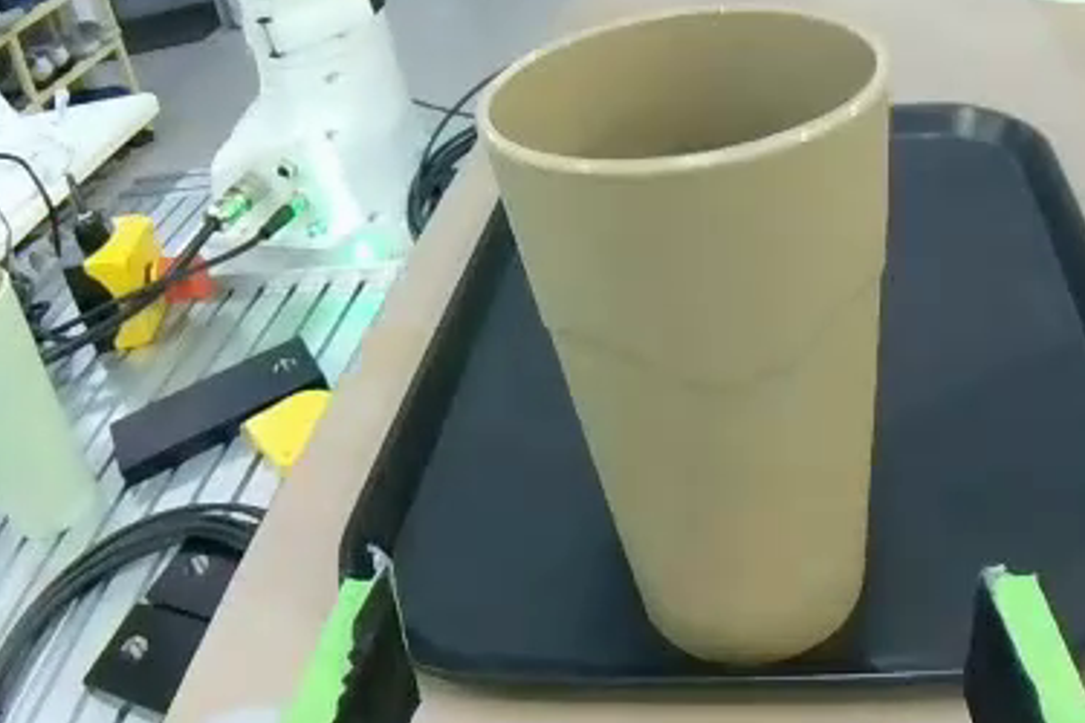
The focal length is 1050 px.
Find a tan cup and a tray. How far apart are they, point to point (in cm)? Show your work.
Tan cup: pixel (692, 163), depth: about 18.1 cm
Tray: pixel (1025, 446), depth: about 33.0 cm
Offset across the image: about 13.2 cm
Depth offset = 33.0 - 18.1 = 14.9 cm
Distance = sqrt(offset across the image^2 + depth offset^2) = sqrt(13.2^2 + 14.9^2) = 19.9 cm
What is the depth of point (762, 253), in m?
0.194
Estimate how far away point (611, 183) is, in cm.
18.4
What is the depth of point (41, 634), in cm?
50.8
